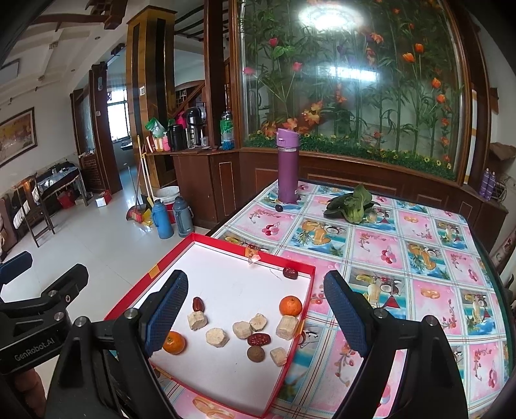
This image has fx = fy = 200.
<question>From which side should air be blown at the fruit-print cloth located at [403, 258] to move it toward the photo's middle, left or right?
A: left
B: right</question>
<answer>B</answer>
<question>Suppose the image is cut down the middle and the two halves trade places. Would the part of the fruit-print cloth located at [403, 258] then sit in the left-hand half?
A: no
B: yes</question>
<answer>B</answer>
